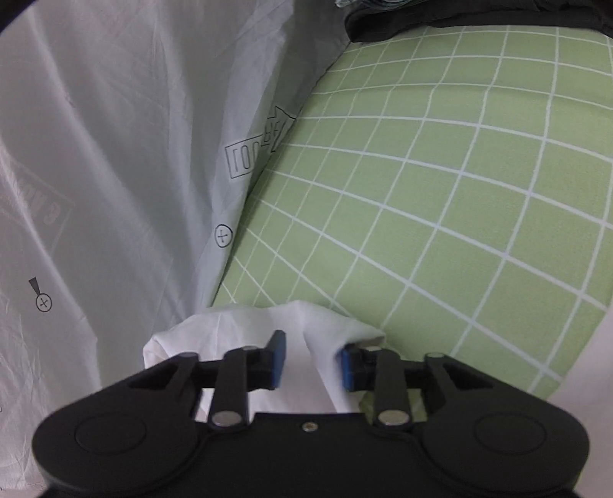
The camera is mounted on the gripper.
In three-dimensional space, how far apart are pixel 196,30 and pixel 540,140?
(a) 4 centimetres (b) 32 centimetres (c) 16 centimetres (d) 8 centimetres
b
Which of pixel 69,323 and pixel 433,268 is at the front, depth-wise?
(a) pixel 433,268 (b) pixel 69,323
a
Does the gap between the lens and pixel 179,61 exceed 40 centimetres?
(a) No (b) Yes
a
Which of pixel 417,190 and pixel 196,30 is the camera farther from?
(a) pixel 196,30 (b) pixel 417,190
a
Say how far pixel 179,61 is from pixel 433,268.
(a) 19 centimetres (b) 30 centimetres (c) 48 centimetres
b
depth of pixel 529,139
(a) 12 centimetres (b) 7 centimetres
a
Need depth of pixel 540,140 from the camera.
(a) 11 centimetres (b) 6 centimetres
a
